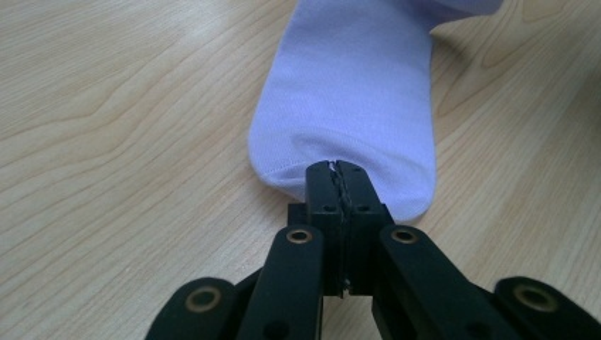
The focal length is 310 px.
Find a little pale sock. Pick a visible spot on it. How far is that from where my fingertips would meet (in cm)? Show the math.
Where the fingertips would meet: at (326, 190), depth: about 11.4 cm
Little pale sock: at (343, 109), depth: about 14.2 cm
Ahead = object depth - fingertip depth = 14.2 - 11.4 = 2.8 cm
Right of the fingertips: about 1.0 cm
Down from the fingertips: about -3.5 cm
Total distance = sqrt(ahead^2 + right^2 + down^2) = sqrt(2.8^2 + 1.0^2 + (-3.5)^2) = 4.6 cm
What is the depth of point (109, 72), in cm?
15.5
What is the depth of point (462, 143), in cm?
14.6
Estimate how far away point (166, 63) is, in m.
0.161
